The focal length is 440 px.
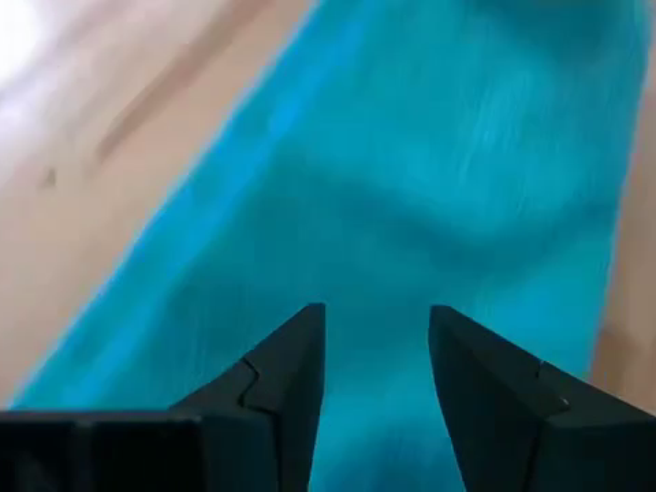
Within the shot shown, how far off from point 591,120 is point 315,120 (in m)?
0.126

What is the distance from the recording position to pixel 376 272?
15.5cm

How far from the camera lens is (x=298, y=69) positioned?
18.6 cm

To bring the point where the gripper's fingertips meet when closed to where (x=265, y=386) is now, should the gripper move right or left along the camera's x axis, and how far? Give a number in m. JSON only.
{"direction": "left", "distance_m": 0.023}

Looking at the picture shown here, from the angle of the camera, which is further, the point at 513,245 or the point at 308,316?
the point at 513,245

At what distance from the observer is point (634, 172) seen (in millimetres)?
190

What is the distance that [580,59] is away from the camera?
20.9 centimetres

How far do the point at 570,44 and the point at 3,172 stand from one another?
24.8 cm

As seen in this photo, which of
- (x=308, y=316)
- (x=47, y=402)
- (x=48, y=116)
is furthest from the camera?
(x=48, y=116)

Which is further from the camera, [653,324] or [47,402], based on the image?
[653,324]

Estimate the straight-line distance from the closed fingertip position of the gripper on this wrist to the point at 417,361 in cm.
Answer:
4.3

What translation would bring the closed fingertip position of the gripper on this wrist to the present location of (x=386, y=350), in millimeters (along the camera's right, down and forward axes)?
(5, 15, 36)

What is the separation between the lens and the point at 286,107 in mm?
178

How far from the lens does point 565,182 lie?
18.0cm

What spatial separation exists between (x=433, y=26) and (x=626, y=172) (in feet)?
0.359

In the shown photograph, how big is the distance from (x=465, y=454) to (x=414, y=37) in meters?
0.180

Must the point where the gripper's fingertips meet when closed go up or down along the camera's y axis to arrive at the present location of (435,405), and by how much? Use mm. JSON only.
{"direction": "down", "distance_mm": 31}

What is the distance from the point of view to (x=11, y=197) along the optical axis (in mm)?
150

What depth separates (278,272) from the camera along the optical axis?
15.1 centimetres

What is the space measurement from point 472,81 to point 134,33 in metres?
0.144

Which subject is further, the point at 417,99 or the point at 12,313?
the point at 417,99

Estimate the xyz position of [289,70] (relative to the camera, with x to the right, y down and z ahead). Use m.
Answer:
(-0.016, -0.073, 0.185)

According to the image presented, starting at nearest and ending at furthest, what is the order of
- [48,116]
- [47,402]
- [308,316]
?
[308,316] < [47,402] < [48,116]

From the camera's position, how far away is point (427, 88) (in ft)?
0.623

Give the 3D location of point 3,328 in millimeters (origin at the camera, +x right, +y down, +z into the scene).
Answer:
(-97, 25, 134)

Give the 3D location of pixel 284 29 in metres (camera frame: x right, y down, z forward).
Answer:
(-0.019, -0.094, 0.194)

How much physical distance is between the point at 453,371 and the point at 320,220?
0.086 m
